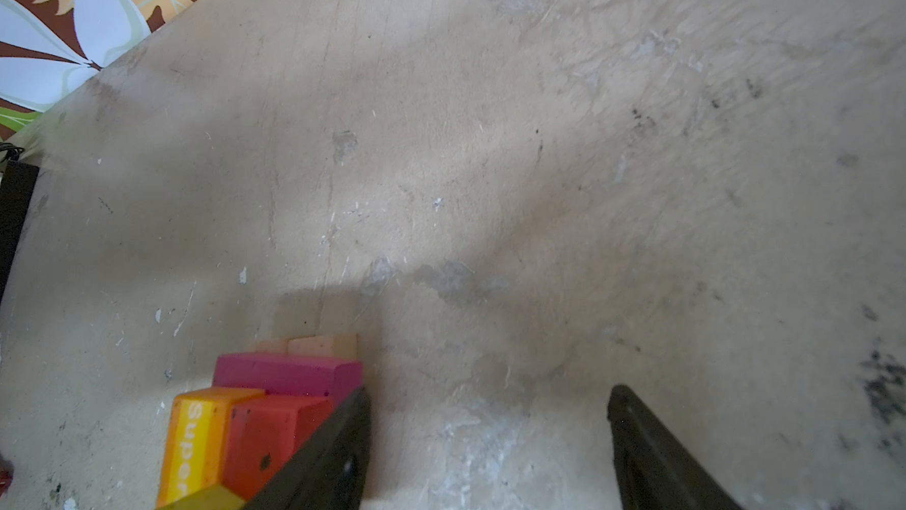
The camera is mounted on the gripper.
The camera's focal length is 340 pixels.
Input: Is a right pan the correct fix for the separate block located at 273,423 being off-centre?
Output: no
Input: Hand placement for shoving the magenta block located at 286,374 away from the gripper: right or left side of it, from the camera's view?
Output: right
